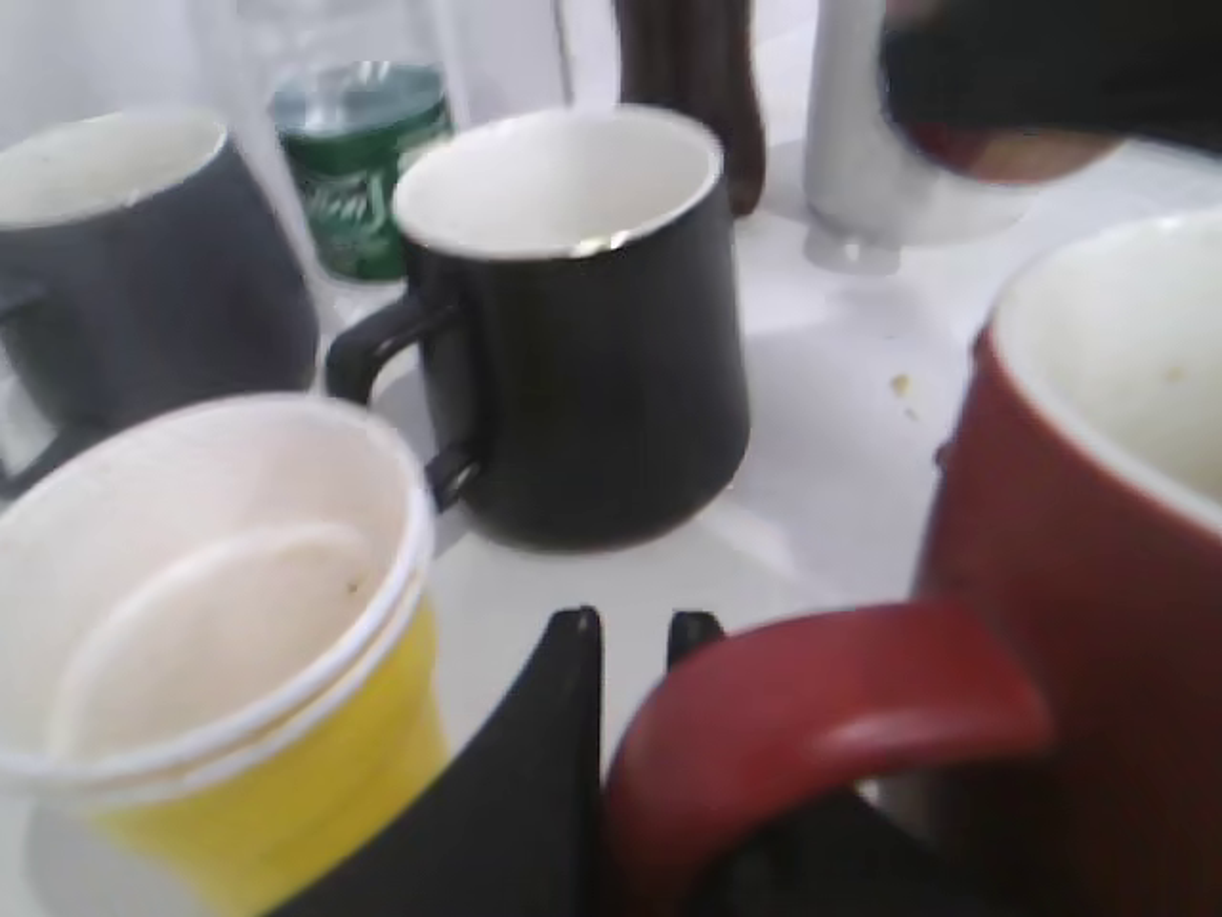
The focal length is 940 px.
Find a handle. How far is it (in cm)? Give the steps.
Pixel: (821, 709)
Edges: (607, 811), (1002, 643)
Span in the image = √((1002 - 607)² + (811 - 643)²) = 429 px
True span ≈ 3.4 cm
Distance from the camera = focal length × true span / span in the image = 940 × 3.4 / 429 = 7.4 cm
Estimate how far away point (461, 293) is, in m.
0.202
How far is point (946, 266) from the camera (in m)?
0.324
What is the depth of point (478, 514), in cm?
24.5
